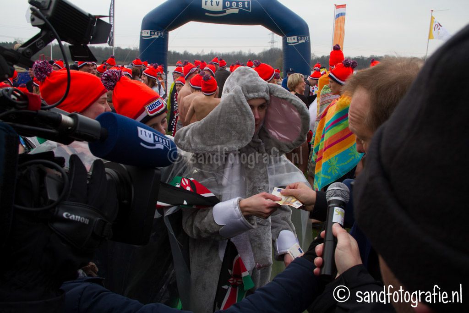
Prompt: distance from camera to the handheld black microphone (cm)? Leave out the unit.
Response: 134.7

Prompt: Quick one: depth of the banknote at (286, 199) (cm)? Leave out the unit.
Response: 173.8

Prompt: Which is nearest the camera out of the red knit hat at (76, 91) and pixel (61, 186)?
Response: pixel (61, 186)

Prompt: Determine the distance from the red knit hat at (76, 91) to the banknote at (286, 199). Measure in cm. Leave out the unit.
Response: 89.7

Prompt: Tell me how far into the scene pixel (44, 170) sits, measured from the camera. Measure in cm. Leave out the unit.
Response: 103.2

